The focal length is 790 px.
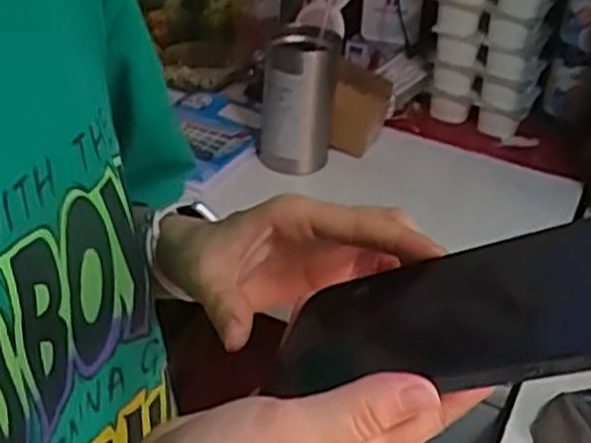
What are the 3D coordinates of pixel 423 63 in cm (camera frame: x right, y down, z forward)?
(17.2, -21.3, 106.8)

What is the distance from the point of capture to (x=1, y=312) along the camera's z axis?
1.054 feet

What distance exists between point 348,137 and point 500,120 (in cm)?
22.9

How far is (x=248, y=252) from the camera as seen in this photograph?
0.367 meters

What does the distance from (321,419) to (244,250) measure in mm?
123

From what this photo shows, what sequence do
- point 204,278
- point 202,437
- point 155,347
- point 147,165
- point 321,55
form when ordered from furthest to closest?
point 321,55 > point 147,165 > point 155,347 > point 204,278 > point 202,437

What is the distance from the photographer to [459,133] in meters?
1.068

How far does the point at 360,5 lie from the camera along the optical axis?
1.102m

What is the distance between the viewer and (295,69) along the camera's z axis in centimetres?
90.1

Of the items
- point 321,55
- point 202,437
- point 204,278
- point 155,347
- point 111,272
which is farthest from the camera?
point 321,55

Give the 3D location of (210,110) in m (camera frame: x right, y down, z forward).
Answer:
(-0.108, -0.142, 1.007)

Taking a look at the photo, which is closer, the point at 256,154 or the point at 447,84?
the point at 256,154

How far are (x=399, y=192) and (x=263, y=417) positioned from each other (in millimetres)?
768

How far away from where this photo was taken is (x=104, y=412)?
1.365 feet

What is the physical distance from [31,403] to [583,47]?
0.881 metres

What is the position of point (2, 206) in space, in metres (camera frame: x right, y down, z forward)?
(-0.116, -0.006, 0.313)

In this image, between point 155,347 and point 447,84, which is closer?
point 155,347

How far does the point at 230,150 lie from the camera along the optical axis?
0.942m

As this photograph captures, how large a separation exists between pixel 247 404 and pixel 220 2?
906mm

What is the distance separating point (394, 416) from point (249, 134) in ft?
2.384

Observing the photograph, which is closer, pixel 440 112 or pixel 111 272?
pixel 111 272

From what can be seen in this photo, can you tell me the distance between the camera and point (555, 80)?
105.4cm

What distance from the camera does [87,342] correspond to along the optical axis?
15.16 inches
